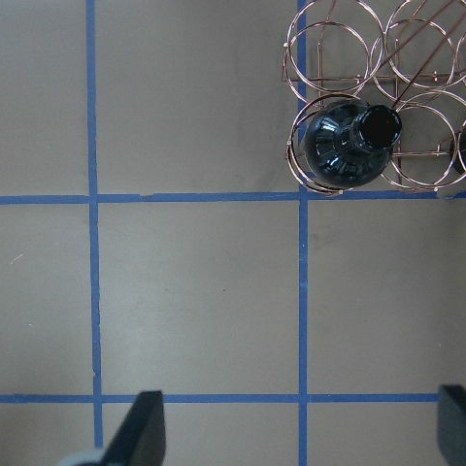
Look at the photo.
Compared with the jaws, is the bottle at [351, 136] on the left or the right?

Right.

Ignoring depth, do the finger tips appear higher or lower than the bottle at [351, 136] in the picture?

Lower.

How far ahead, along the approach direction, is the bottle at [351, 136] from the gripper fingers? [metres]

0.133 metres.

